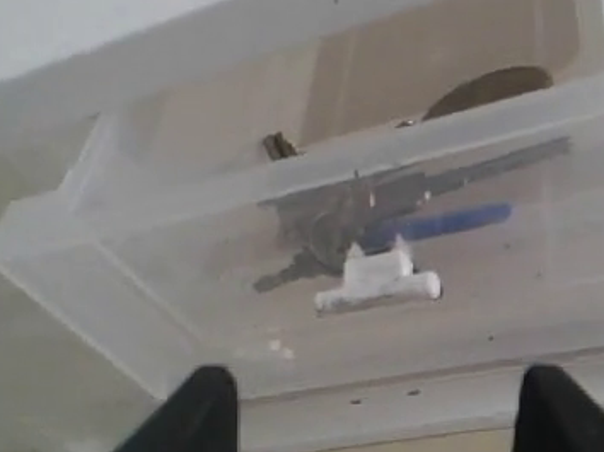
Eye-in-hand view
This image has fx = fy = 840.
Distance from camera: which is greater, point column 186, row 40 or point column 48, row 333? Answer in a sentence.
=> Of point column 186, row 40 and point column 48, row 333, the one farther from the camera is point column 48, row 333.
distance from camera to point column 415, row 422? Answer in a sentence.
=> The camera is separated from point column 415, row 422 by 38 centimetres.
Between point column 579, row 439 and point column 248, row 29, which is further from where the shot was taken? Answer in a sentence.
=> Of point column 248, row 29 and point column 579, row 439, the one farther from the camera is point column 248, row 29.
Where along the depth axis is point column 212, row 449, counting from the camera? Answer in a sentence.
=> The distance between the lens and point column 212, row 449 is 11 centimetres.
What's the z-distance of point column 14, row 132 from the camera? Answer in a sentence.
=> The depth of point column 14, row 132 is 24 centimetres.
